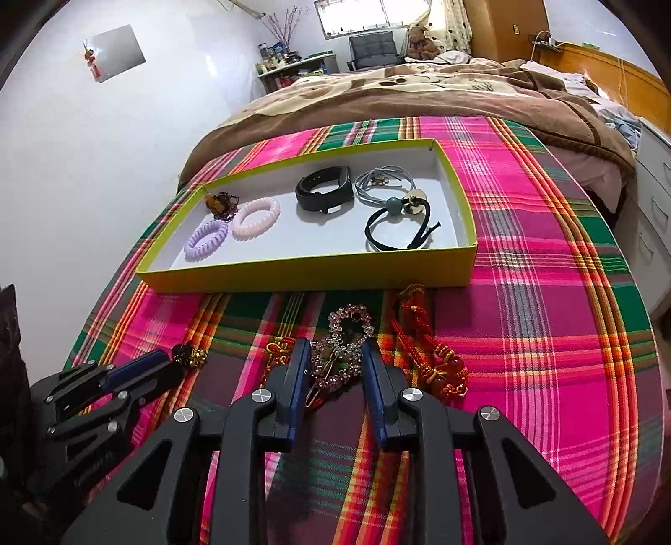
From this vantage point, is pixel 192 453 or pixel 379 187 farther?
pixel 379 187

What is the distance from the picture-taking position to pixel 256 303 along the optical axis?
17.6cm

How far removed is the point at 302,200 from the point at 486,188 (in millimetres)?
168

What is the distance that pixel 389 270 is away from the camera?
13.9cm

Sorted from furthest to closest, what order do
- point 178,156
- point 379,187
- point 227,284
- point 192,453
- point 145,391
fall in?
1. point 178,156
2. point 379,187
3. point 227,284
4. point 145,391
5. point 192,453

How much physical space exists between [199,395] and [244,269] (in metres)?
0.089

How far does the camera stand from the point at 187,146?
1418 mm

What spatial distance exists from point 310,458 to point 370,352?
2.44 inches

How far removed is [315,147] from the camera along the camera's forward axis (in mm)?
340

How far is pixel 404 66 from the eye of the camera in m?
1.012

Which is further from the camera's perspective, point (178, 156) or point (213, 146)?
point (178, 156)

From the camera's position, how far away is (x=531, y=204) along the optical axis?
0.546 feet

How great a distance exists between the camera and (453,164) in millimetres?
229

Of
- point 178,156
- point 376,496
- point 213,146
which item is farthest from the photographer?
point 178,156

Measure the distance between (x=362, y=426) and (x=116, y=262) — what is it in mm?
1546

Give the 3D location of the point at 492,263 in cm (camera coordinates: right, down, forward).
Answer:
(10.3, -1.1, 14.5)

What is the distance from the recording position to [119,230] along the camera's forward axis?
1.051 metres

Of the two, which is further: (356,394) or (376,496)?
(356,394)

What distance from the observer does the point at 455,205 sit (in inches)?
6.36

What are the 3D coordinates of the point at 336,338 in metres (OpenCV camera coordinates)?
(0.001, 0.030, 0.133)

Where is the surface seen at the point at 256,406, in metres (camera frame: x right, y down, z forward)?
(-0.023, 0.037, 0.069)

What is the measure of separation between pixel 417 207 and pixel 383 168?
60 mm

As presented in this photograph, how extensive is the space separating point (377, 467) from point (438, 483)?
0.222 feet
